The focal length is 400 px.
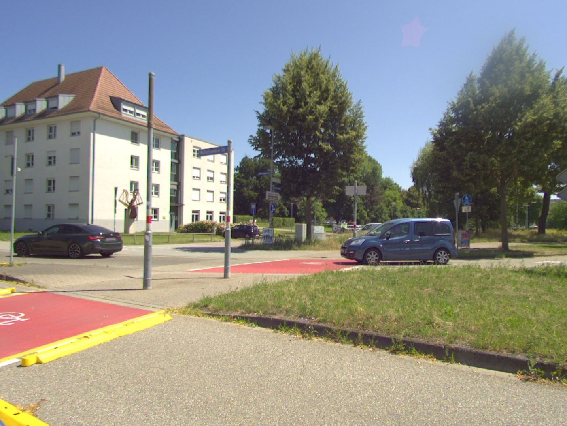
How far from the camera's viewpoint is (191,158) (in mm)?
52554

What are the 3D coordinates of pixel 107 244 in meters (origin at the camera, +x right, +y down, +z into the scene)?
(-6.84, 1.21, 16.15)

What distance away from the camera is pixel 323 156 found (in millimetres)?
23473

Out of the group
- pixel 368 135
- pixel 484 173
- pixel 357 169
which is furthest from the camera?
pixel 357 169

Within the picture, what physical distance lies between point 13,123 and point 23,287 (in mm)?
46280

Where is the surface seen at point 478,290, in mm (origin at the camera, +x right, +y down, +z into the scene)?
(3922, 1515, 7939)

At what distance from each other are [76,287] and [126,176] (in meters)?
36.7

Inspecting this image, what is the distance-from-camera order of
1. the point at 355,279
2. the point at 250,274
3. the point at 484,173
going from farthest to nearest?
the point at 484,173 → the point at 250,274 → the point at 355,279

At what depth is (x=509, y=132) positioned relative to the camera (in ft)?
67.1

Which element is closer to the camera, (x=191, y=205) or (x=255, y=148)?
(x=255, y=148)

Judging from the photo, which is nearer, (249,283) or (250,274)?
(249,283)

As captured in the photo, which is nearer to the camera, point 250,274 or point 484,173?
point 250,274

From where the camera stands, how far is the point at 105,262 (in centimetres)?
1619

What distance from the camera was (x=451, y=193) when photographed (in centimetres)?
2400

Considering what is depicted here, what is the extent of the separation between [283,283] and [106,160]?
36878 mm

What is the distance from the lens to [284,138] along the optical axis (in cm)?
2405

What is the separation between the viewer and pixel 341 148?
2395 cm

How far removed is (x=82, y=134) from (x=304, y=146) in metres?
28.5

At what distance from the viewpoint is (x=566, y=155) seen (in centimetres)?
2008

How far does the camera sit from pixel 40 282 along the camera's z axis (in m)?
9.77

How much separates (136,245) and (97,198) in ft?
89.3

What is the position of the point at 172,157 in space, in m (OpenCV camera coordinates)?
(-13.38, -6.50, 49.66)

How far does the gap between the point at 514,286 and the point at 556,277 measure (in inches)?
84.3
